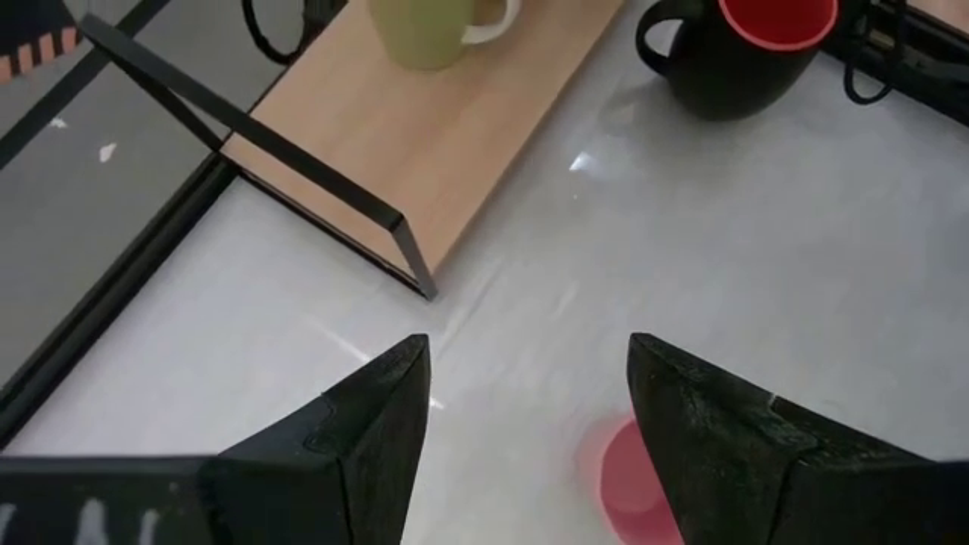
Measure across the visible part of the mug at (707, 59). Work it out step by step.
Physical size ≈ 12.5 cm
Edge pixels: (642, 59), (810, 59)
Size in pixels = 810 − 642 = 168 px
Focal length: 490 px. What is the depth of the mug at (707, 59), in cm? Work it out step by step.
Depth = focal length × physical size / size in pixels = 490 × 12.5 / 168 = 36.5 cm
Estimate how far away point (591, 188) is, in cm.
43.0
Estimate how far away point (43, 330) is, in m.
1.21
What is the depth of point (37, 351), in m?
0.37
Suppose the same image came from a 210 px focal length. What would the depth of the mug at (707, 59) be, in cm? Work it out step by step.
Depth = focal length × physical size / size in pixels = 210 × 12.5 / 168 = 15.6 cm
